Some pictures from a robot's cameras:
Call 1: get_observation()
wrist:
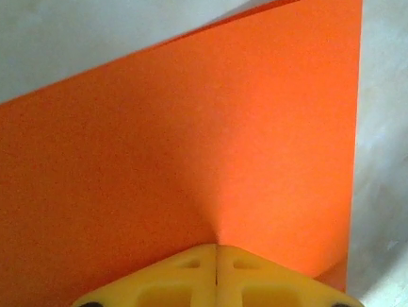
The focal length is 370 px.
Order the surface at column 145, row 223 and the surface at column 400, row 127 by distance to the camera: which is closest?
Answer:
The surface at column 145, row 223.
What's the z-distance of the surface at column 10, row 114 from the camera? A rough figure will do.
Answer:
2 inches.
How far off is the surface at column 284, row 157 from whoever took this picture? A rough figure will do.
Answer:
4 inches.
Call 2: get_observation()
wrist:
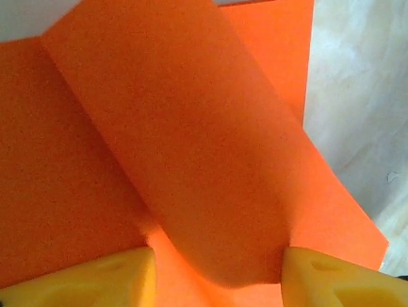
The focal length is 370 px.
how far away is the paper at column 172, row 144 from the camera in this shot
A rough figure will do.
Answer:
3 inches.
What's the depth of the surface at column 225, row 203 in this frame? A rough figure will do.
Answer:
3 inches.
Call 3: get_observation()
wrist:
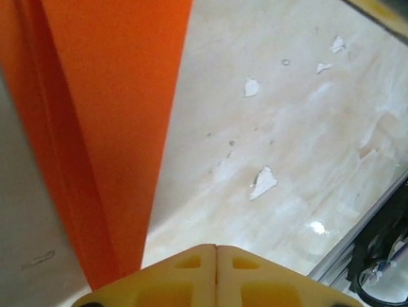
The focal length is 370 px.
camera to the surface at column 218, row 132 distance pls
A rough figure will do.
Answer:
4 inches.
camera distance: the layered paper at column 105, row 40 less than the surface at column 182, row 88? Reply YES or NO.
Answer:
YES.
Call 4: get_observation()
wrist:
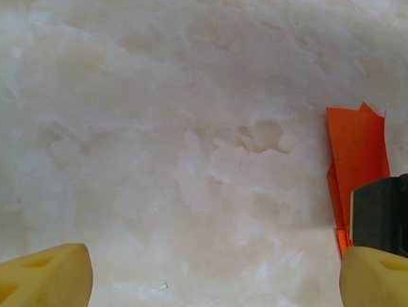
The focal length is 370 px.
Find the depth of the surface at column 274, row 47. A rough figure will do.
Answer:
12 inches.
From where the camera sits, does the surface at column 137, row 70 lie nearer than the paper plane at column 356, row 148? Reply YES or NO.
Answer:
YES.
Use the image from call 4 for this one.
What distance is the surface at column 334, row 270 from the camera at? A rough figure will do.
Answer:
11 inches.
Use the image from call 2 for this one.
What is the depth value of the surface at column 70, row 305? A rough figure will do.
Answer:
3 inches.
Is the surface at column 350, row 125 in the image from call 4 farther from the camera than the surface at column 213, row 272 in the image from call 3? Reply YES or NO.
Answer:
YES.
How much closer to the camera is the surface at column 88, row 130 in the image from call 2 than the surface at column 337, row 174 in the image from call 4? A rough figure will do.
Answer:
9 inches.
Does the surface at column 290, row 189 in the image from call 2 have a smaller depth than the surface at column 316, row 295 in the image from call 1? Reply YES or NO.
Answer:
NO.
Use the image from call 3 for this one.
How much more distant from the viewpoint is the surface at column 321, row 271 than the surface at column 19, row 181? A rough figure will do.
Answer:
7 inches.
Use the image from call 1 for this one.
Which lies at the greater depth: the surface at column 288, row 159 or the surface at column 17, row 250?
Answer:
The surface at column 288, row 159.
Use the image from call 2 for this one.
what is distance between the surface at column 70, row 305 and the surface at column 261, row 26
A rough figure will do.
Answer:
3 inches.
